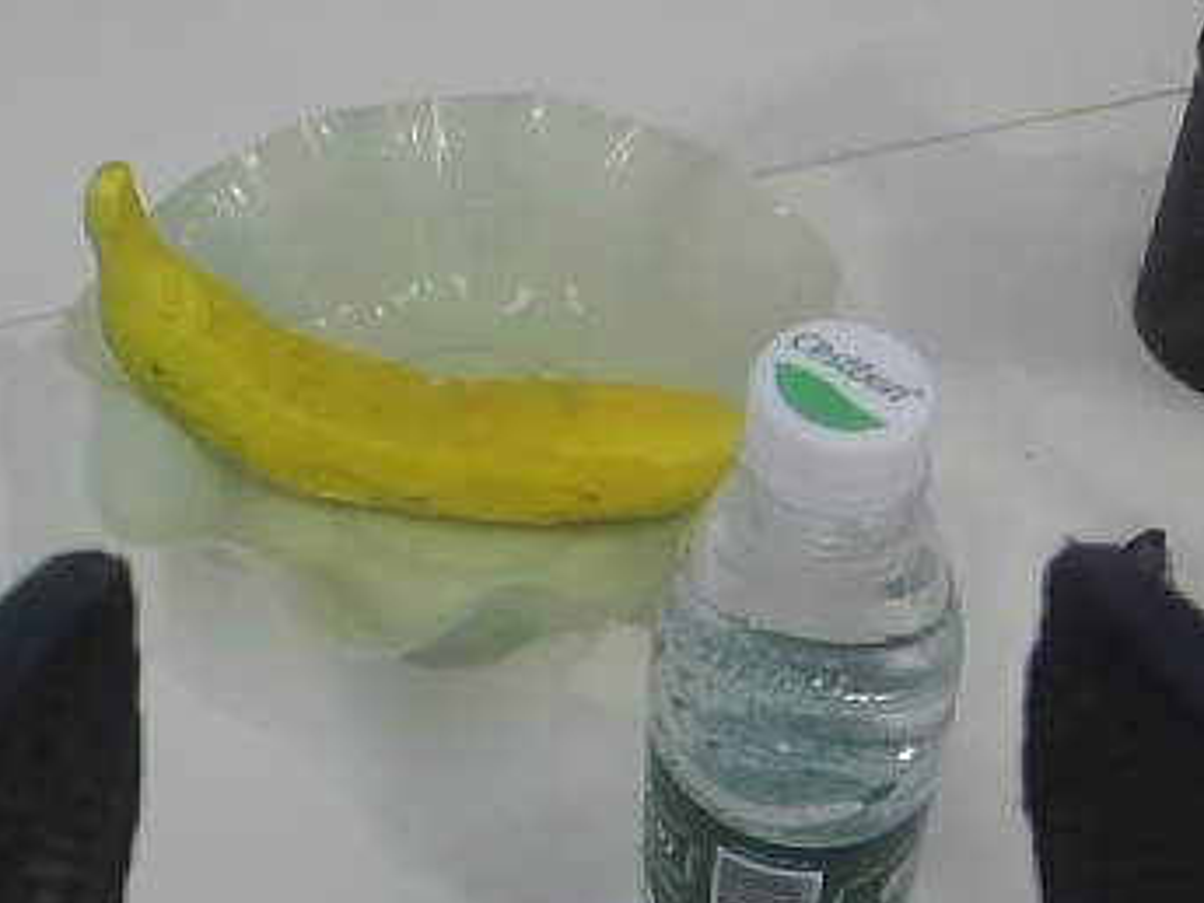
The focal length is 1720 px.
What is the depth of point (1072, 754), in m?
0.11
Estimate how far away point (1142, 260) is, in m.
0.56
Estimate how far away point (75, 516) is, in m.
0.50
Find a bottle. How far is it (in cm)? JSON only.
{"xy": [799, 733], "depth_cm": 31.8}
